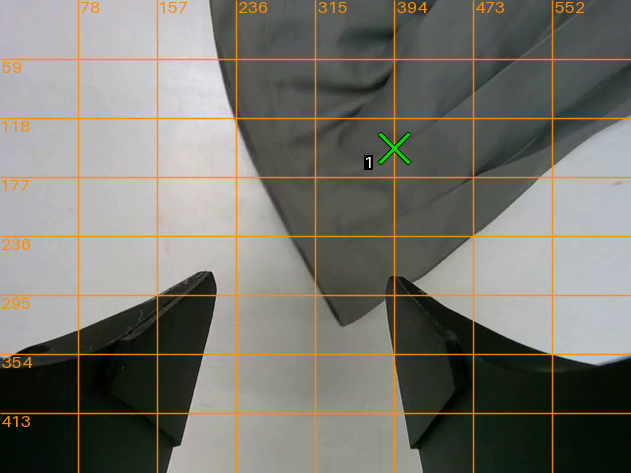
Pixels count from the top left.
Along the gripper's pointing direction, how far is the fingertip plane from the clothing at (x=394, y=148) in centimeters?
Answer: about 16 centimeters
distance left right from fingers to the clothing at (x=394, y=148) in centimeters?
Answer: 7 centimeters right
